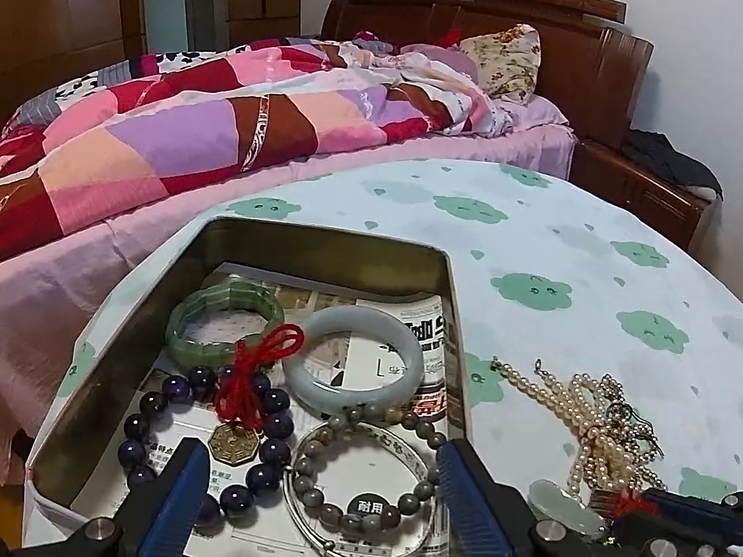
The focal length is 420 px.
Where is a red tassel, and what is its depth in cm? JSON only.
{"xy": [236, 402], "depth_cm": 18.7}
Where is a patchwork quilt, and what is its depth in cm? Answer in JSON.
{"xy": [141, 140], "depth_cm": 68.7}
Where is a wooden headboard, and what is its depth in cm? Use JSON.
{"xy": [593, 66], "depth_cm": 109.3}
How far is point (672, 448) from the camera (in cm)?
17.9
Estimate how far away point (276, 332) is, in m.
0.20
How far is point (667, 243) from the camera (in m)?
0.34
